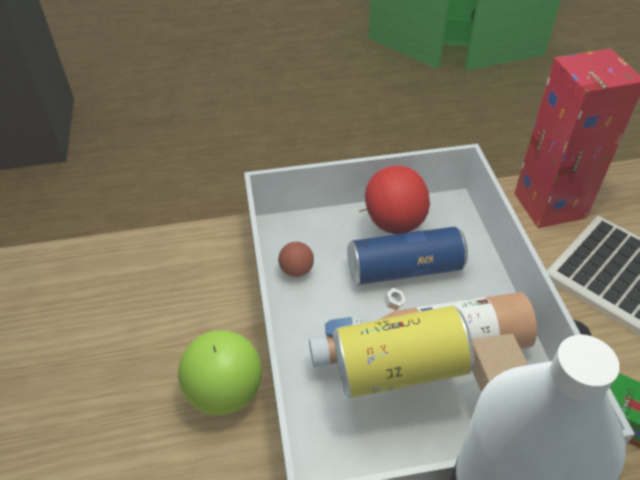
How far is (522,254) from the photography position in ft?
2.324

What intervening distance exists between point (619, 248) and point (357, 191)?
0.329m

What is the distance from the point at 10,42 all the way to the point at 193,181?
60.3 centimetres

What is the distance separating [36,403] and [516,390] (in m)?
0.506

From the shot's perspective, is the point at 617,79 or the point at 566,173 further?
the point at 566,173

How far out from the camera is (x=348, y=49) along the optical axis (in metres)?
2.393

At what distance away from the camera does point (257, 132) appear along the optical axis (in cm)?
205.9

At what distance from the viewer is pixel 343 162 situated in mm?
789

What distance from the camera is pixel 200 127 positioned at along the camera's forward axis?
2080 mm

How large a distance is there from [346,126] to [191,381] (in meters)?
1.577

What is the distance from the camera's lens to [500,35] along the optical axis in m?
2.218

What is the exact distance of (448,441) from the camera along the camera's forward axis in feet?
2.026

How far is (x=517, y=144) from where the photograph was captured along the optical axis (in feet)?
6.575

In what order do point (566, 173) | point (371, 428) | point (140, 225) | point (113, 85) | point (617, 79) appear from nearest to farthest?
point (371, 428) → point (617, 79) → point (566, 173) → point (140, 225) → point (113, 85)

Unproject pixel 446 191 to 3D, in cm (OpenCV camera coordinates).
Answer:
(17.1, -6.6, 85.6)

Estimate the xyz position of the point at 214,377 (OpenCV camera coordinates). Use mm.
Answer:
(-99, 129, 592)

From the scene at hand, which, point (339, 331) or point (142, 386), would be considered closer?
point (339, 331)
